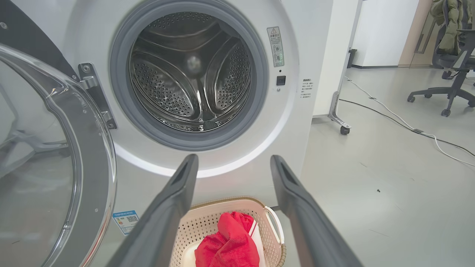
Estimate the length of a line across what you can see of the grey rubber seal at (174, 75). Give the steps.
Actual size: about 31.0 cm
Opposite edges: (110, 75), (268, 75)
Size in the image = 268 - 110 = 158 px
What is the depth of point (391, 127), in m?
1.154
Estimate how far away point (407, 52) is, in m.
2.739
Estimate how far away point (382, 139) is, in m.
1.028
